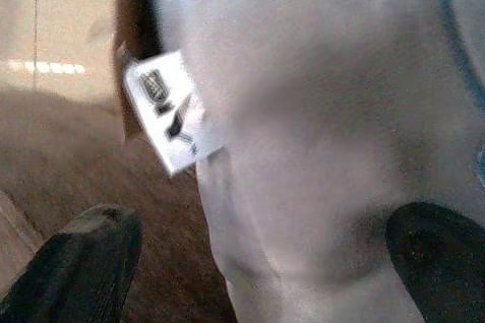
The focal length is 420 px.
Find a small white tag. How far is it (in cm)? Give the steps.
Pixel: (160, 85)
Edge pixels: (147, 60), (196, 161)
Size in pixels = √((196 - 147)² + (161 - 60)²) = 112 px
Real size ≈ 3.1 cm
Distance from the camera = focal length · real size / size in pixels = 420 · 3.1 / 112 = 11.6 cm
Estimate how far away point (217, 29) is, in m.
0.099
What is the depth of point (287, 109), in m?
0.098
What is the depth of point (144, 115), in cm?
12.0
